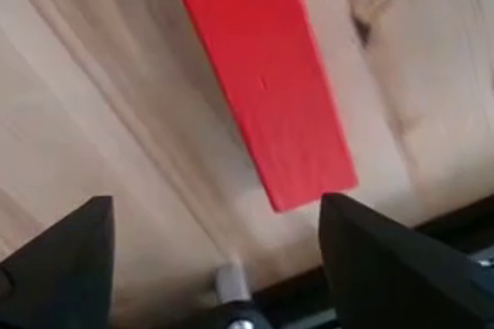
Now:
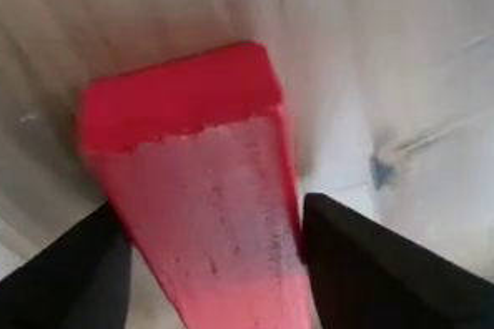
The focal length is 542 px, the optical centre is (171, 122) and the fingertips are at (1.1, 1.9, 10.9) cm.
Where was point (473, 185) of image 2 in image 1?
[437, 41]
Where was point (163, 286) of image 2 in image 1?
[237, 117]
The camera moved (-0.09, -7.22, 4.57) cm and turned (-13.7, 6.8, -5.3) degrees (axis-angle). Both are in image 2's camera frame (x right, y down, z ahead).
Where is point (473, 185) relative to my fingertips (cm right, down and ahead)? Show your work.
Match in image 1: (437, 41)
Lens distortion: small
With the camera's turn undone = (437, 41) rotated by (13.7, -6.8, 5.3) degrees = (387, -68)
Shift in y = -68 − 185 = -253 px
Pixels from centre = -68 − 122 = -190 px
Depth = (focal length × move down − pixels from centre × move ahead) / shift = (542 × (-7.22) − (-190) × 4.57) / (-253) = (-3913.24 − (-868.3)) / (-253) = -3044.94 / (-253) = 12.0 cm
Right of the camera = (x − centre x) × depth / focal length = (473 − 171) × 12.0 / 542 = 6.7 cm
Down from the camera = (y − centre y) × depth / focal length = (185 − 122) × 12.0 / 542 = 1.4 cm
From the fingertips = (right, down, depth) − fingertips = (6.7, 1.4, 12.0) − (1.1, 1.9, 10.9) = (5.6, -0.5, 1.1) cm
Between the fingers? no
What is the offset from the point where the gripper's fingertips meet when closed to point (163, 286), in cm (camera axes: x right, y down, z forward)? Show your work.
Match in image 1: (237, 117)
Lens distortion: small
With the camera's turn undone = (237, 117) rotated by (13.7, -6.8, 5.3) degrees = (179, -12)
Shift in y = -12 − 286 = -298 px
Pixels from centre = -12 − 122 = -134 px
Depth = (focal length × move down − pixels from centre × move ahead) / shift = (542 × (-7.22) − (-134) × 4.57) / (-298) = (-3913.24 − (-612.38)) / (-298) = -3300.86 / (-298) = 11.1 cm
Right of the camera = (x − centre x) × depth / focal length = (163 − 171) × 11.1 / 542 = -0.2 cm
Down from the camera = (y − centre y) × depth / focal length = (286 − 122) × 11.1 / 542 = 3.4 cm
From the fingertips = (right, down, depth) − fingertips = (-0.2, 3.4, 11.1) − (1.1, 1.9, 10.9) = (-1.3, 1.5, 0.2) cm
Between the fingers? maybe
